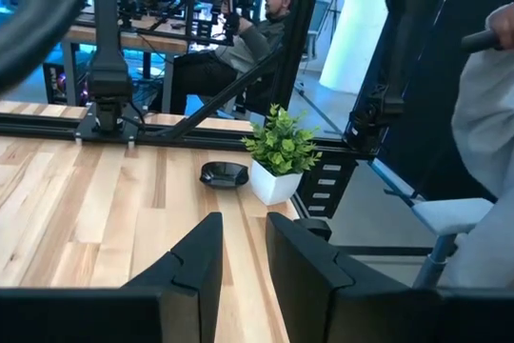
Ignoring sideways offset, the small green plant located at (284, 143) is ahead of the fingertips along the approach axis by 15 inches.
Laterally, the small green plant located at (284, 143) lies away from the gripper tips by 4 inches right.
